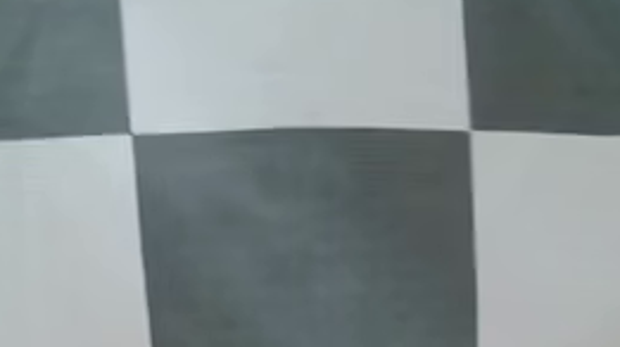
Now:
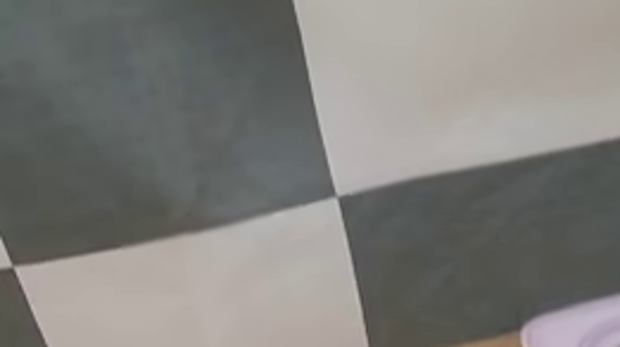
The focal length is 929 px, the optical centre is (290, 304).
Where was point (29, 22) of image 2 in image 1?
[232, 242]
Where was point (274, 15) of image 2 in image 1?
[457, 272]
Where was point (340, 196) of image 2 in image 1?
out of view
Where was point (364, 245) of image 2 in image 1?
out of view
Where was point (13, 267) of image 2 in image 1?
out of view
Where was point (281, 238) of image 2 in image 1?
out of view
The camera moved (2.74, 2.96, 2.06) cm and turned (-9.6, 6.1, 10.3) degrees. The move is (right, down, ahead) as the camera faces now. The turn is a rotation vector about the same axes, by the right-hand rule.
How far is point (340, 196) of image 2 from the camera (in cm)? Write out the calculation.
Same point in image 1: out of view, so can't triangulate
Depth ≈ 42.4 cm
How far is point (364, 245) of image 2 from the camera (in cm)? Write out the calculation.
Same point in image 1: out of view, so can't triangulate
Depth ≈ 43.2 cm
